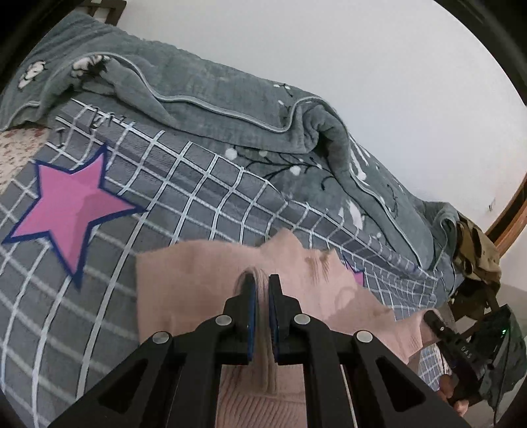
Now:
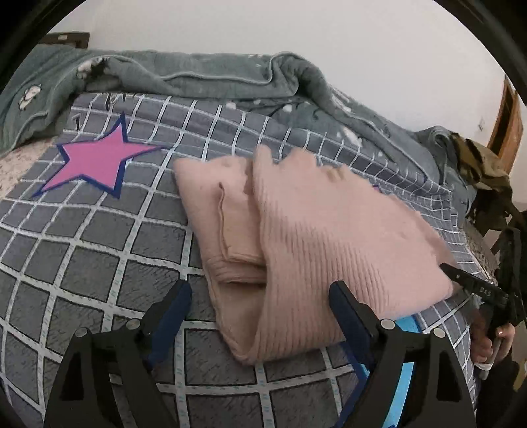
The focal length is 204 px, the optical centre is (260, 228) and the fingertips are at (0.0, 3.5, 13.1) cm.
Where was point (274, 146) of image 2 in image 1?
[264, 217]
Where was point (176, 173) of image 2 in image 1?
[137, 269]
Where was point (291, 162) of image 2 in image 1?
[276, 247]
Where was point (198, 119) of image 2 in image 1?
[186, 172]
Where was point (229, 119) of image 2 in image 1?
[221, 178]
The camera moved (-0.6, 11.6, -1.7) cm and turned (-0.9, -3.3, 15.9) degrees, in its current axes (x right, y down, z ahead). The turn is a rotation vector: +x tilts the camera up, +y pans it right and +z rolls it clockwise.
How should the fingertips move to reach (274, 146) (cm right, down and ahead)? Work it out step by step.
In image 1: (264, 217)
Lens distortion: too large to triangulate
Estimated depth ~ 33.0 cm
Right of the camera ~ 2.4 cm
Down from the camera ~ -14.2 cm
From the fingertips = (right, down, depth) - fingertips = (2.4, -14.2, 33.0) - (0.0, 3.5, 13.1) = (2.4, -17.7, 19.9) cm
Between the fingers? no
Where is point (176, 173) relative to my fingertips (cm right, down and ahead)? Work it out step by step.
In image 1: (137, 269)
Lens distortion: too large to triangulate
Estimated depth ~ 17.5 cm
Right of the camera ~ -8.0 cm
Down from the camera ~ -5.2 cm
From the fingertips = (right, down, depth) - fingertips = (-8.0, -5.2, 17.5) - (0.0, 3.5, 13.1) = (-8.0, -8.7, 4.4) cm
Between the fingers? no
